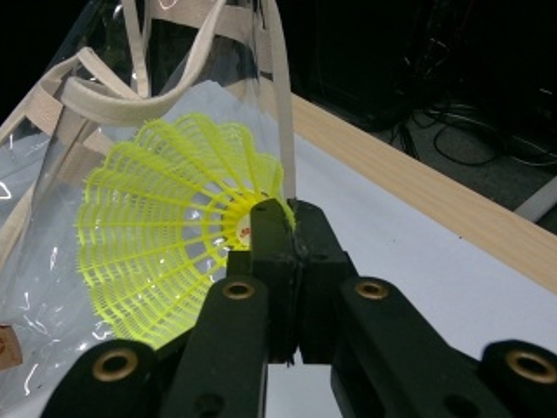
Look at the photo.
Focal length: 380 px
1. Distance of the surface at [366, 94] from the lens? (Unit: cm) Round it. Leave out the unit.
164
2. Between the bag at [14, 262] and the surface at [197, 180], what's closest to the camera? Answer 'unknown' if you can't see it.
surface at [197, 180]
3. Where in the image can you see a shuttlecock? Answer 'unknown' if you can't see it.
[162, 253]
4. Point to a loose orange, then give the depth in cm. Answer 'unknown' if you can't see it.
unknown
